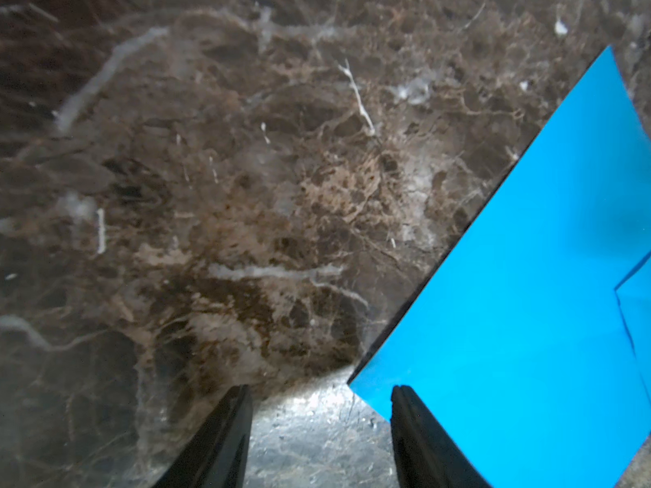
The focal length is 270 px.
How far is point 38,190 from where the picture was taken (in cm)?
7.5

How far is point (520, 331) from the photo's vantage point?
0.135 meters

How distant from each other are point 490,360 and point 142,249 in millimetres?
151

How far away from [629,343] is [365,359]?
0.166m

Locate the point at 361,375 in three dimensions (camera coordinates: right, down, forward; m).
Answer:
(0.014, 0.050, 0.111)

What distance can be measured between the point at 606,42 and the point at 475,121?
0.277ft

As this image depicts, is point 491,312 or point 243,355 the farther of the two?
point 491,312

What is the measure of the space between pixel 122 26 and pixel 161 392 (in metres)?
0.106

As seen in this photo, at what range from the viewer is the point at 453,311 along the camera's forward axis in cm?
12.2

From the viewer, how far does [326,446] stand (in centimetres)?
11.0

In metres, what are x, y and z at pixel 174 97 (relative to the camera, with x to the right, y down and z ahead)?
(-0.046, -0.042, 0.082)

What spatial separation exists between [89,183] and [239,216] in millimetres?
43

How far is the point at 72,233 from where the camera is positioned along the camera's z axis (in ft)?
0.257

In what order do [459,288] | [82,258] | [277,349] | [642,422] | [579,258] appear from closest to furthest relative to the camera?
[82,258], [277,349], [459,288], [579,258], [642,422]

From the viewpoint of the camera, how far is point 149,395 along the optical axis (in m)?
0.089

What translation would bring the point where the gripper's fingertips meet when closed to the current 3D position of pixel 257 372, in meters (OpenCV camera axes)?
(-0.023, -0.007, 0.003)

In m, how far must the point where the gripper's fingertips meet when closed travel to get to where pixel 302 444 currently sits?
0.027

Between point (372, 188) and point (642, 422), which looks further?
point (642, 422)

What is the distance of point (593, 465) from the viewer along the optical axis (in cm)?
16.1

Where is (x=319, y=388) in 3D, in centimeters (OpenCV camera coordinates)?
(-0.3, 5.3, 10.6)

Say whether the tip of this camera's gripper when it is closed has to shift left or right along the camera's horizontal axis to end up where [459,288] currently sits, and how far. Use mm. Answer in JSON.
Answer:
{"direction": "right", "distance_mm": 61}

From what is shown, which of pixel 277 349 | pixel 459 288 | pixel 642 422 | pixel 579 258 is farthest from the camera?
pixel 642 422

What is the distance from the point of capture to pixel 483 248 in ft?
0.404

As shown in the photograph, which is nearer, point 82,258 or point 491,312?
point 82,258

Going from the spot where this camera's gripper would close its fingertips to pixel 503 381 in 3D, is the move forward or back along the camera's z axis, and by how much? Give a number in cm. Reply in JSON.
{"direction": "forward", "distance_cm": 3.9}

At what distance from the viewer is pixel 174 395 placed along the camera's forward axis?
91 millimetres
